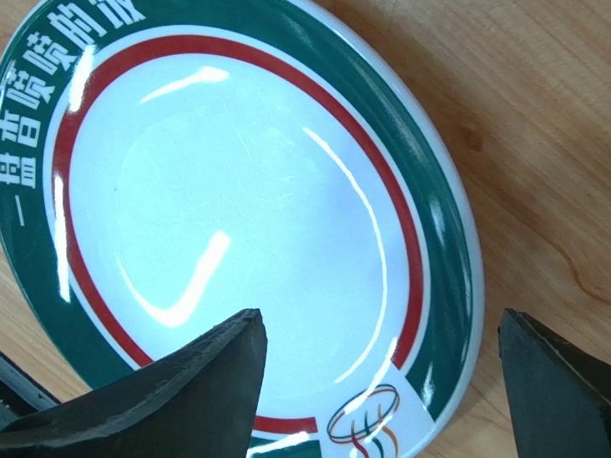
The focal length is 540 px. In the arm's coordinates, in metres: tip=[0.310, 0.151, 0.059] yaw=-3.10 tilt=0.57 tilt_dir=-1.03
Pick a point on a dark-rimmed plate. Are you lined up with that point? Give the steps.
Dark-rimmed plate: pixel (231, 211)
Going straight down, the gripper lands at: (408, 277)
Error right in the picture ≈ -0.068 m
Error up in the picture ≈ 0.015 m
Picture right, in the arm's axes = (cos(yaw), sin(yaw)) = (cos(-3.10), sin(-3.10)) = (-0.999, -0.042)
Picture up, in the arm's axes = (-sin(yaw), cos(yaw)) = (0.042, -0.999)
Move = error right · picture right + error up · picture up = -0.068 · (-0.999, -0.042) + 0.015 · (0.042, -0.999) = (0.069, -0.012) m
Goal = tip + move = (0.310, 0.151) + (0.069, -0.012) = (0.379, 0.139) m
Length of the move = √(0.069² + (-0.012)²) = 0.070 m
Lined up (within 0.02 m)? 0.070 ≥ 0.02, so no
